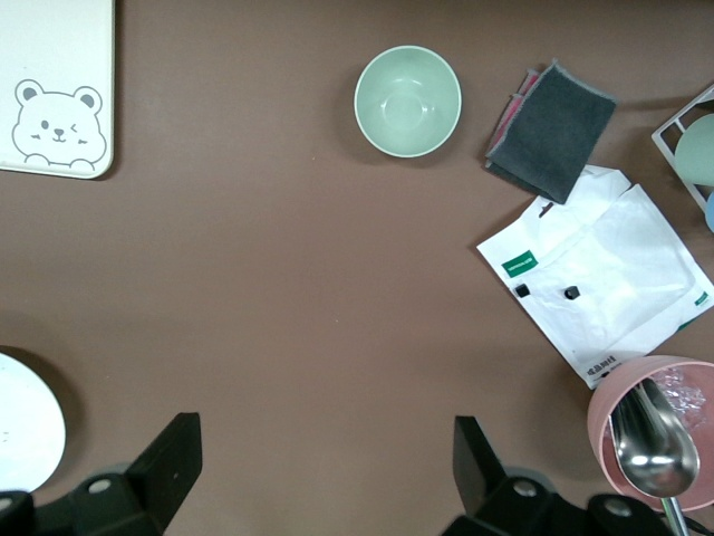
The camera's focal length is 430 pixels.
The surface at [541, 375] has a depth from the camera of 598 millimeters.
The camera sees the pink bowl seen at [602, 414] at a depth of 522 millimeters.
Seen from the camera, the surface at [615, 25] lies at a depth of 517 millimeters.
